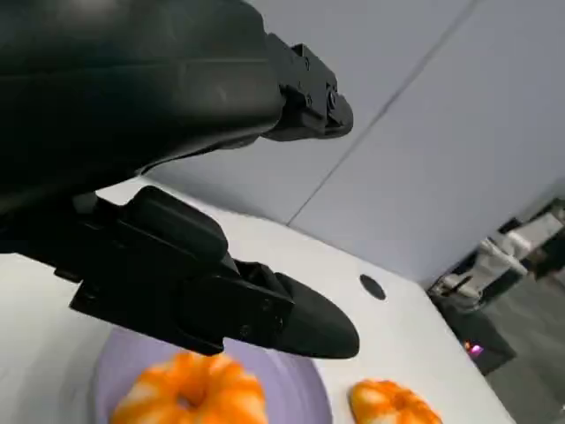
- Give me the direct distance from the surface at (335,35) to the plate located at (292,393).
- 14.6 inches.
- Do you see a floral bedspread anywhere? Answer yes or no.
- No.
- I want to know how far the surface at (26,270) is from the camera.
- 10.3 inches.
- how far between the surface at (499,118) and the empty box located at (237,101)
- Not in view.
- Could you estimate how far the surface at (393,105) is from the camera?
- 17.4 inches.
